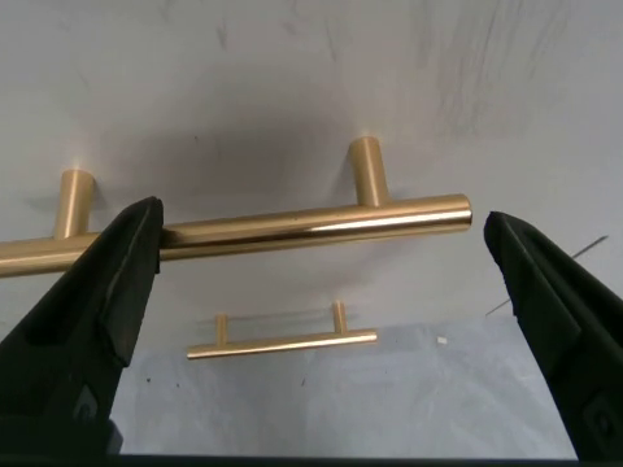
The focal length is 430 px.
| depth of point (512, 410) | 0.476 meters |
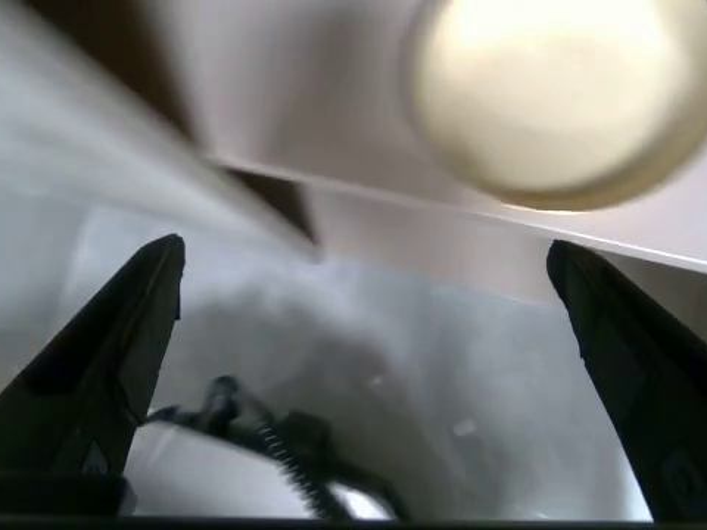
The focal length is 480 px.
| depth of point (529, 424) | 0.606 meters |
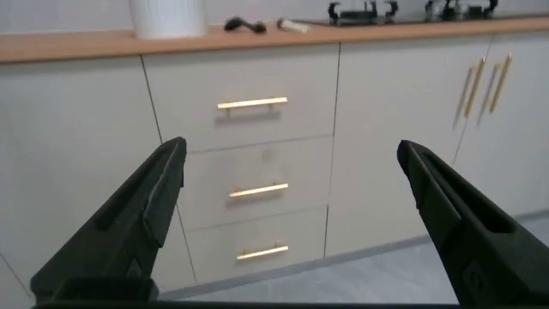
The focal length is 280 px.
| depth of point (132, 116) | 0.564 meters |
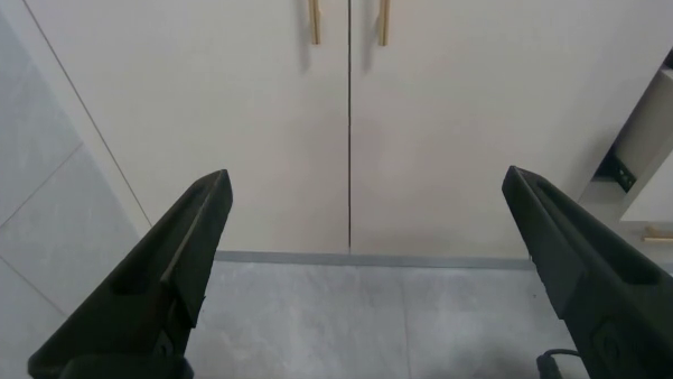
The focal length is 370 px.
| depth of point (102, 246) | 0.651 meters |
